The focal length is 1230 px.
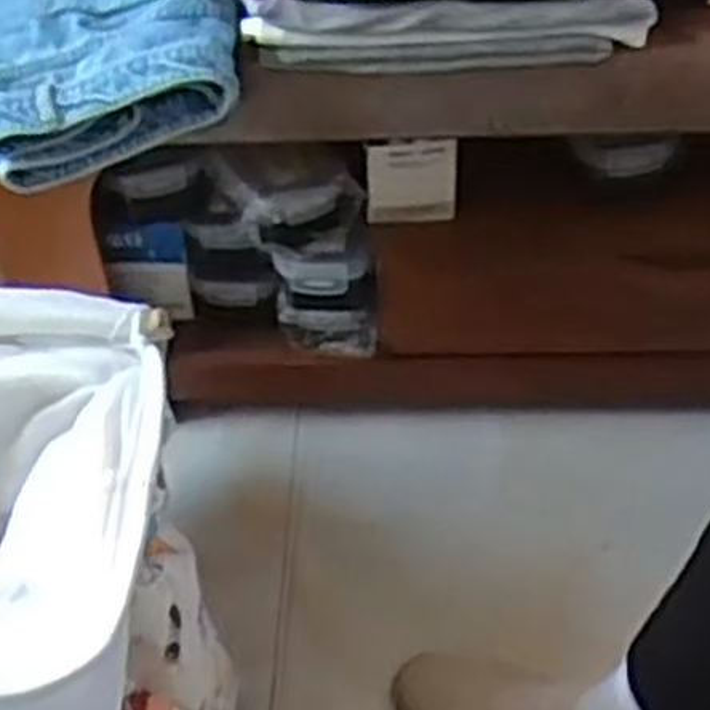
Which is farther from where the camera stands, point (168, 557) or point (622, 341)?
point (622, 341)

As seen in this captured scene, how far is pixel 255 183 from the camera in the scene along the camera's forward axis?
112.9 centimetres

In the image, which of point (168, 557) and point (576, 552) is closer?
point (168, 557)

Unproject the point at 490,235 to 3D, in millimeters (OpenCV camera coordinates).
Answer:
(124, -109, 1125)

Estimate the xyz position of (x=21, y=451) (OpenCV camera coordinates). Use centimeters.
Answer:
(-23.6, 6.9, 87.0)

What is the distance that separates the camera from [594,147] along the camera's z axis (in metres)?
1.04

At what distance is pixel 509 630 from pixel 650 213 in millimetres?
420

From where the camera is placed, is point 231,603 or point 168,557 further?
point 231,603

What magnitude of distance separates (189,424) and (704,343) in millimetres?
521

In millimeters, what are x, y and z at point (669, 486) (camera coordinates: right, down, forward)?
(310, 130, 1213)

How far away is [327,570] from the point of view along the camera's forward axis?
47.76 inches

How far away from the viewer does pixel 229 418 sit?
1.27 metres

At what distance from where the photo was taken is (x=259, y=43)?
933 millimetres

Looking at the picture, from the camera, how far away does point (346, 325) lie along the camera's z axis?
3.920 feet

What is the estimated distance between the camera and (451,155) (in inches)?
42.22

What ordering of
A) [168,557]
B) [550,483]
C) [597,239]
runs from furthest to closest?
[550,483] > [597,239] > [168,557]

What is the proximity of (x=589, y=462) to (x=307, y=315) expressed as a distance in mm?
323

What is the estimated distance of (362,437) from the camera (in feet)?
4.15

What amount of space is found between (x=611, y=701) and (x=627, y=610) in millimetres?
270

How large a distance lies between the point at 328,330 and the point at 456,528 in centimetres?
23.4

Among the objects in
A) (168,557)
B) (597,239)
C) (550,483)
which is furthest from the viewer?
(550,483)

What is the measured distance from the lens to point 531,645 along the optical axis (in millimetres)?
1182

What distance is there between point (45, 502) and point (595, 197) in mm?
550
